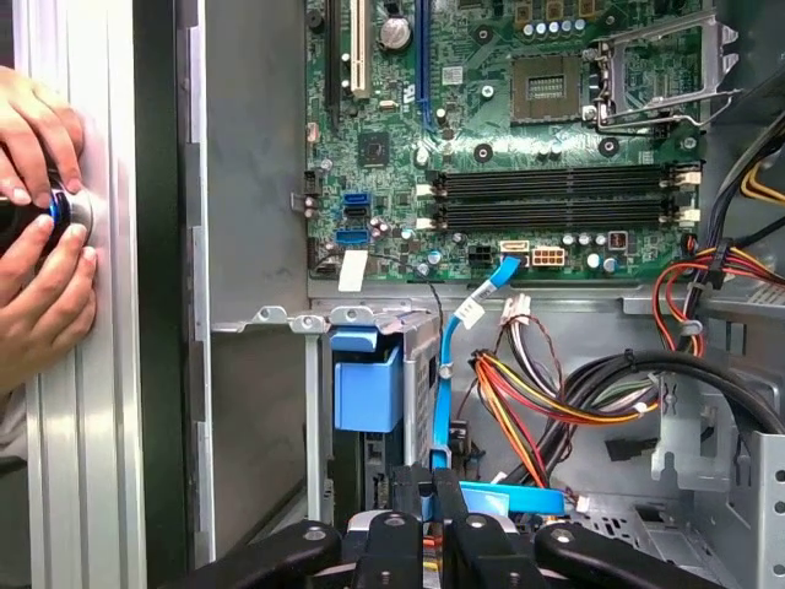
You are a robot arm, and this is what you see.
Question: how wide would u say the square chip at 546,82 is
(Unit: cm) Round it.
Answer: 4 cm.

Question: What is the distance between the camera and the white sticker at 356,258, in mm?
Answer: 270 mm.

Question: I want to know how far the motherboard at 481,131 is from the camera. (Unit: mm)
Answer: 307 mm.

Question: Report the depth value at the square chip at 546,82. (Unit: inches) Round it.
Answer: 12 in.

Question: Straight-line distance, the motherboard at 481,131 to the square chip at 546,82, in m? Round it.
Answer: 0.05 m.

